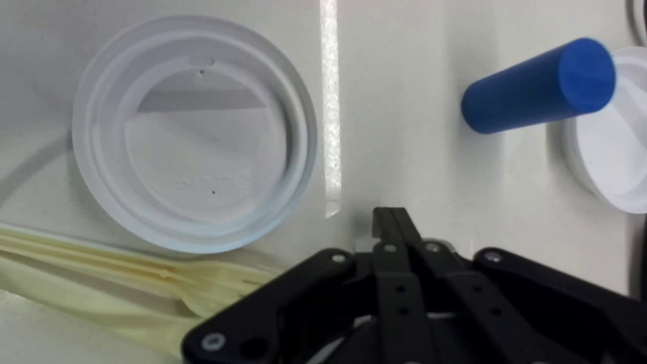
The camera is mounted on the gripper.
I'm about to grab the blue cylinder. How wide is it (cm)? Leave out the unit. 2.8
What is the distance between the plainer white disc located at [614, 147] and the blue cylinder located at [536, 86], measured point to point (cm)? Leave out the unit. 11.2
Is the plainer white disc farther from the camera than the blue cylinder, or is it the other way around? plainer white disc
